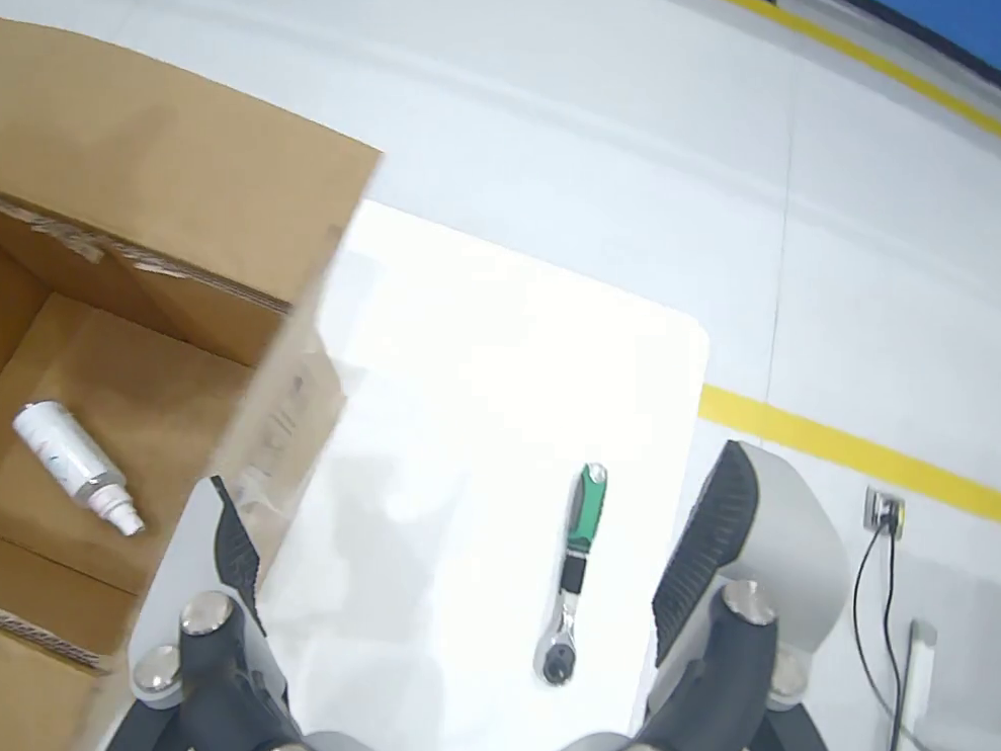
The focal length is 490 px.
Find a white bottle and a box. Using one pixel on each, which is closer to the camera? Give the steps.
White bottle: at (74, 460), depth ≈ 38.5 cm
Box: at (105, 229), depth ≈ 29.7 cm
Depths: 29.7 < 38.5
Closer: box
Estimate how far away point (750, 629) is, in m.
0.08
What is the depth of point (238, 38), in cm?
132.5
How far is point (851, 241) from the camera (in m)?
1.46
